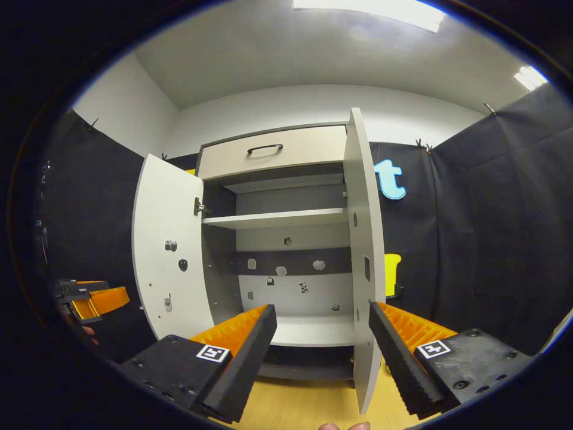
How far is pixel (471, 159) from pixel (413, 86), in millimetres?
They're about 1658 millimetres apart.
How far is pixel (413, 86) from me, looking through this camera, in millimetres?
About 1399 millimetres.
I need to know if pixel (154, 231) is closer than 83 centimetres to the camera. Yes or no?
yes
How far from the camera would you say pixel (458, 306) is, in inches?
Maybe 23.3 inches.
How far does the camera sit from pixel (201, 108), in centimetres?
Looks like 183.2 centimetres.
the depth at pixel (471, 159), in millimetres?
Maybe 648 millimetres.
